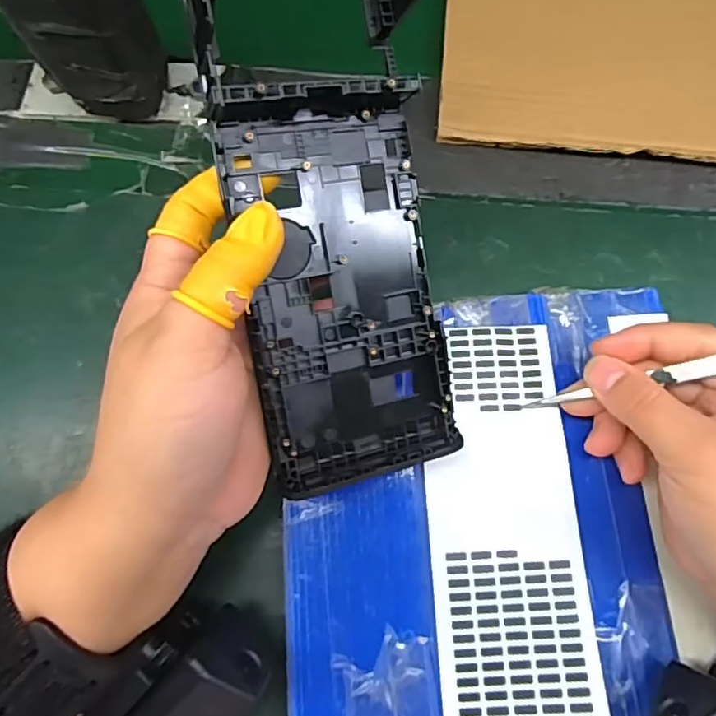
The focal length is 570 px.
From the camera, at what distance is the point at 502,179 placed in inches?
12.05

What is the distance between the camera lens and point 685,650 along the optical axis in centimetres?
25.1

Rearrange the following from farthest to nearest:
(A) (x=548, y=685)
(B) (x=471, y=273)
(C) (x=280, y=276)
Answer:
(B) (x=471, y=273) > (A) (x=548, y=685) > (C) (x=280, y=276)

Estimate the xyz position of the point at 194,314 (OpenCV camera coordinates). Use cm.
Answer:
(-4.9, -1.4, 16.9)

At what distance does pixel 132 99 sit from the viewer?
0.971ft

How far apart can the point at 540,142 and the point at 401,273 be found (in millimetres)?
140

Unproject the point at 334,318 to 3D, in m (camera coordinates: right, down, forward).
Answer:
(-0.009, -0.016, 0.217)

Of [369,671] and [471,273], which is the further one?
[471,273]

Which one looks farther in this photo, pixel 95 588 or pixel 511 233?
pixel 511 233

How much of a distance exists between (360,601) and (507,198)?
21.3 centimetres

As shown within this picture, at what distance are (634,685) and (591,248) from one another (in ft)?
0.650

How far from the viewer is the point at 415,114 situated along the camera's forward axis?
314 mm

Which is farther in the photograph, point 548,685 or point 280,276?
point 548,685

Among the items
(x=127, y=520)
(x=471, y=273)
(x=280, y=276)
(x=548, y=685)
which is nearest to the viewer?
(x=127, y=520)

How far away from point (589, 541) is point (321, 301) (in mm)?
159

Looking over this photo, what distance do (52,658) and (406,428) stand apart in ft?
0.455

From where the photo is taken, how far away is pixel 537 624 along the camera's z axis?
0.814 ft

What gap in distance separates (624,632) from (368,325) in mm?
169

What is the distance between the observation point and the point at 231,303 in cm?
17.2

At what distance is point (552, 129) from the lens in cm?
30.2

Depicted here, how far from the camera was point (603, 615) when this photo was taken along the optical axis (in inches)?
9.93

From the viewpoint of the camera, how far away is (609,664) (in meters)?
0.247

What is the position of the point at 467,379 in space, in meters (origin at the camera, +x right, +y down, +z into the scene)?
(0.052, 0.009, 0.270)
